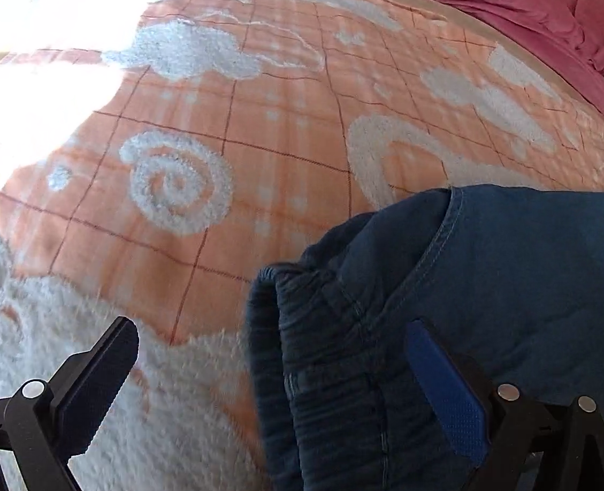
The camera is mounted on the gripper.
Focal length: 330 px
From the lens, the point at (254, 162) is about 18.7 cm away.
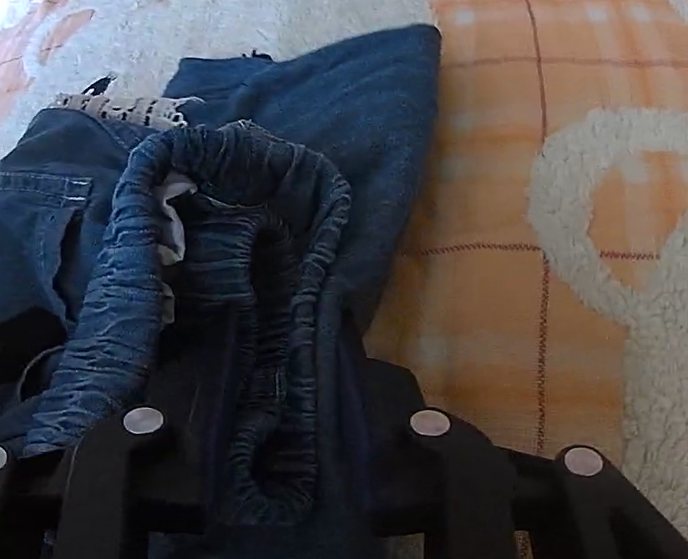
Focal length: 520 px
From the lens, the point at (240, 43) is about 24.1 cm away.
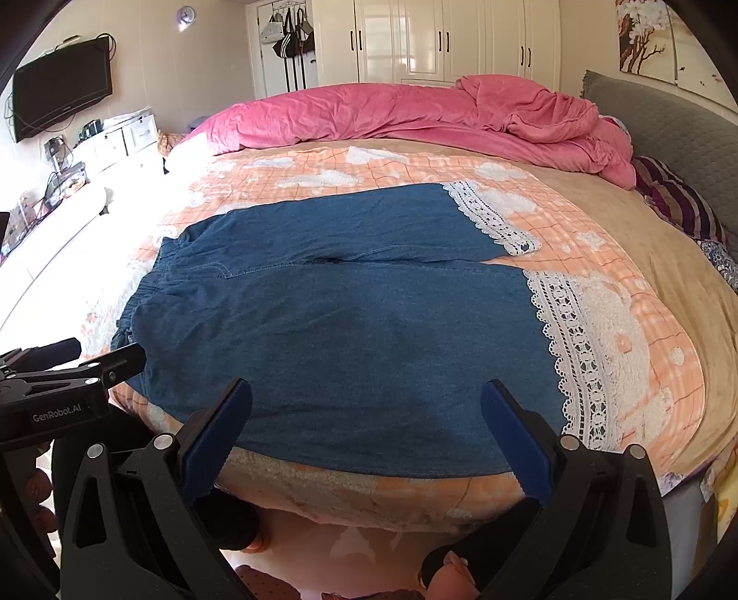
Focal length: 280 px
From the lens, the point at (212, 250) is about 32.8 cm away.
